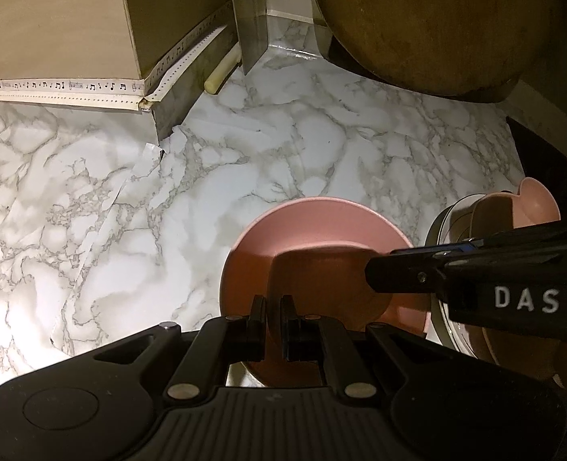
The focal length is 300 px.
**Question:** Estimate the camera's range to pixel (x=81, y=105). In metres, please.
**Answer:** 0.239 metres

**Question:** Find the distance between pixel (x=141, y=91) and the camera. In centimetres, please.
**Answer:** 23.9 centimetres

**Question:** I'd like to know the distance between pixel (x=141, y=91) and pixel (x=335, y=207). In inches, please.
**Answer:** 8.4 inches

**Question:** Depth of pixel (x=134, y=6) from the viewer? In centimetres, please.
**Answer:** 16.9 centimetres

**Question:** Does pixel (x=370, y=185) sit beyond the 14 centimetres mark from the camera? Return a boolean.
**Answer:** true

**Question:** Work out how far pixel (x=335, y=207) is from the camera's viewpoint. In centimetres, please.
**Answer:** 16.9 centimetres

